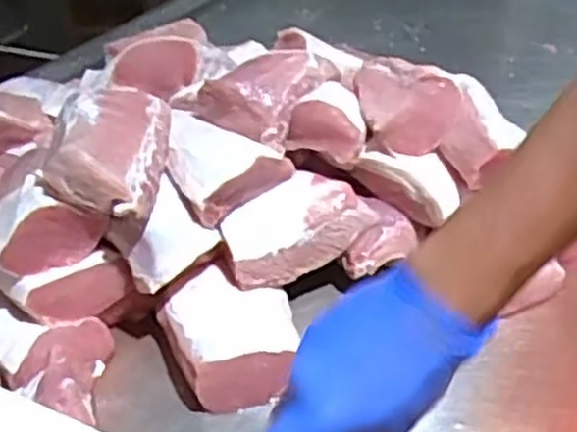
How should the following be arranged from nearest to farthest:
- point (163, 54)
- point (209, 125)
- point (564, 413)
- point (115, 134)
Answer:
point (564, 413), point (115, 134), point (209, 125), point (163, 54)

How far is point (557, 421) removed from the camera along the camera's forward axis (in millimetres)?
750

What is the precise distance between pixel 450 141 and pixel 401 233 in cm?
12.3

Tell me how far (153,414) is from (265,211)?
0.981 ft

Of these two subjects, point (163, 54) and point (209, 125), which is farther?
point (163, 54)

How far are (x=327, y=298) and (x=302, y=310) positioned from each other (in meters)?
0.040

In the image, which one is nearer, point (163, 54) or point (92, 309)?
point (92, 309)

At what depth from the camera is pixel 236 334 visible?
2.639 ft

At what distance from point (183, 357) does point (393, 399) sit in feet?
1.376

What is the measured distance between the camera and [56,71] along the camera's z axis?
5.048 ft

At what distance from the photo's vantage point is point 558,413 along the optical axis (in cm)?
76.1

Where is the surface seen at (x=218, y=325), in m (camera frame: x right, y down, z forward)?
(-0.072, 0.114, 0.806)

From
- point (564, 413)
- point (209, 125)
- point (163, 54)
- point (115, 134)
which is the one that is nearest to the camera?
point (564, 413)

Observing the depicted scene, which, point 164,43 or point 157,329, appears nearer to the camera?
point 157,329

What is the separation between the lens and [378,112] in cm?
92.5

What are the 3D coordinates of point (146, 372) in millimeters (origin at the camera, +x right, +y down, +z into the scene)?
(-155, 171, 853)

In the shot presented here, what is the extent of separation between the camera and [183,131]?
92.2cm

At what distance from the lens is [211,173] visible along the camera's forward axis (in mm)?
859

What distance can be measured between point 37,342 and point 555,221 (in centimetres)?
56.3

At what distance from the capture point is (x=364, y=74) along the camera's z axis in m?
0.993

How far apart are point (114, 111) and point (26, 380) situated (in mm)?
303

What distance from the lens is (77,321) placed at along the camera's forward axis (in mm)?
818

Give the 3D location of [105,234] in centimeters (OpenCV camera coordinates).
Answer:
(-19.4, 2.0, 82.8)
